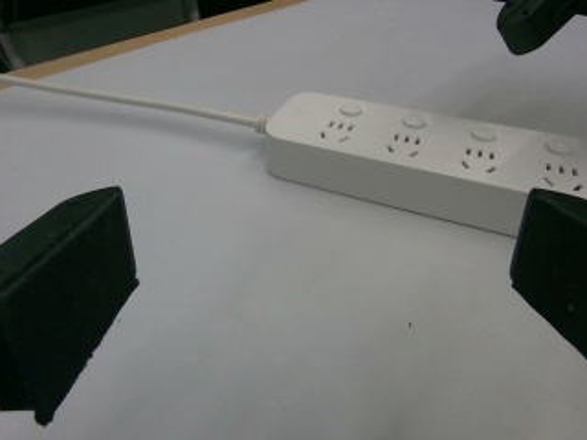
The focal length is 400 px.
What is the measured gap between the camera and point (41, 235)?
70 millimetres

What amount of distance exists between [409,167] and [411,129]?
4.2cm

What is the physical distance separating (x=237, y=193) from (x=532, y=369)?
18.5cm

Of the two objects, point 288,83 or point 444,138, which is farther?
point 288,83

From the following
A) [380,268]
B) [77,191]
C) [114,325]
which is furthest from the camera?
[77,191]

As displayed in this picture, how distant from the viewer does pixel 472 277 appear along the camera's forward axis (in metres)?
0.20

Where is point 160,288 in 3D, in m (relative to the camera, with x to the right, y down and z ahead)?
(-0.068, 0.035, 0.204)

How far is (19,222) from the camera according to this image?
243 millimetres

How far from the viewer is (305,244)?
0.738 feet

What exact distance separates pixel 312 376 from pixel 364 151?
0.13 m

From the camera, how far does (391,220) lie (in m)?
0.24

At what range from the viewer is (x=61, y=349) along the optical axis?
0.223 feet

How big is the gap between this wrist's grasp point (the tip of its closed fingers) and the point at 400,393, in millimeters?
91

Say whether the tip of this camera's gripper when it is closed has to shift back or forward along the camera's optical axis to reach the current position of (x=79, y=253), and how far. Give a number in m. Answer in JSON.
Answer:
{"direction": "back", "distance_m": 0.039}

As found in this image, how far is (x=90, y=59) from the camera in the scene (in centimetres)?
44.3

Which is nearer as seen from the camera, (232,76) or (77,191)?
(77,191)

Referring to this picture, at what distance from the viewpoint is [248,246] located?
22.5 cm

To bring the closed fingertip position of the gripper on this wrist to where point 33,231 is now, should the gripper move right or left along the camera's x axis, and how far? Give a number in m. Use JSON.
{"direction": "left", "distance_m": 0.057}

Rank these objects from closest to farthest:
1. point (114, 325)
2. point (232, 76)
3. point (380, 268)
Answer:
point (114, 325)
point (380, 268)
point (232, 76)

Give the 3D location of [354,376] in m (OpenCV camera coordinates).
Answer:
(0.026, 0.066, 0.167)

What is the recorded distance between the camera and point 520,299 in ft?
0.63

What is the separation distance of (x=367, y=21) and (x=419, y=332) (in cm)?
46.8

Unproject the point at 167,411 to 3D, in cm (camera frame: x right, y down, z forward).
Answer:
(-5.0, 7.7, 15.8)

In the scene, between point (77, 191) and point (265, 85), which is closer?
point (77, 191)

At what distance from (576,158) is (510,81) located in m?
0.19

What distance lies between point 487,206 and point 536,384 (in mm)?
95

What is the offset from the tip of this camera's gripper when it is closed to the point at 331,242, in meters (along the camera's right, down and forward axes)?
(0.011, 0.011, 0.114)
